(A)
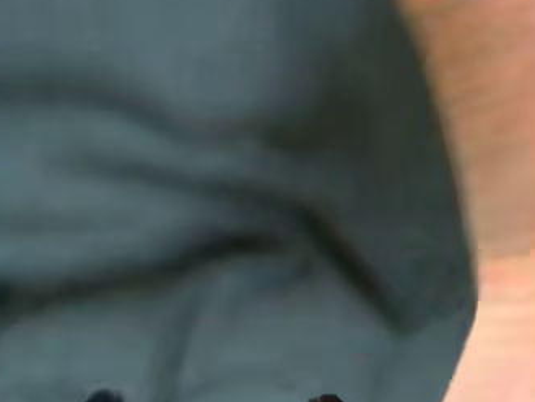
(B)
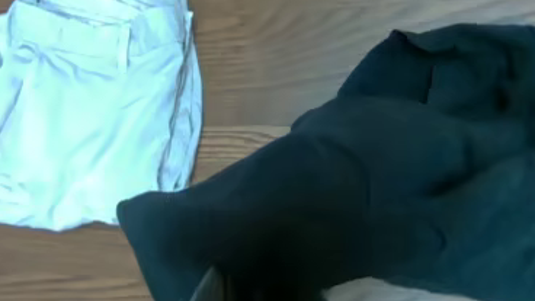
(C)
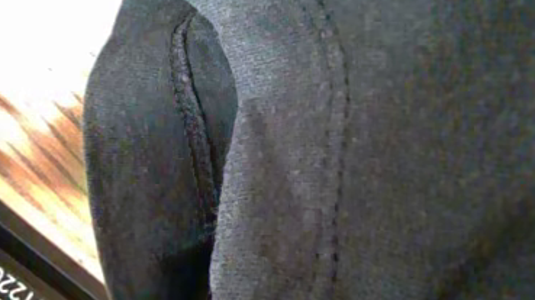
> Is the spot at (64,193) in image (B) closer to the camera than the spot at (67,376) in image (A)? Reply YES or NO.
NO.
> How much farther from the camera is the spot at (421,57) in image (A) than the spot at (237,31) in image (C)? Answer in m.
0.060 m.
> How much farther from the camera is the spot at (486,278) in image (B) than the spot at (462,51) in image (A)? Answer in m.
0.254 m.
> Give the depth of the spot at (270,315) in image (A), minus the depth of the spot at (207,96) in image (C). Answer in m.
0.092 m.
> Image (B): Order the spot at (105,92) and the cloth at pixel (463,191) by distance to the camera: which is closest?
The cloth at pixel (463,191).
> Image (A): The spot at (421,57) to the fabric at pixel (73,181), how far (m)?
0.121 m.
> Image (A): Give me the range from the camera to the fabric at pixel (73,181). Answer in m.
0.184 m.
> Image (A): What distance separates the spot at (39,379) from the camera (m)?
0.230 m.
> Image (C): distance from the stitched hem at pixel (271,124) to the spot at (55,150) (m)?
0.073 m.
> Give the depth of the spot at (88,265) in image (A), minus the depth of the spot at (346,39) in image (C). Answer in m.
0.111 m.
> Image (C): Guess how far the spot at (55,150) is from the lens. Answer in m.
0.131 m.
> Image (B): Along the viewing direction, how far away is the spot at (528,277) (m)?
0.398 m.
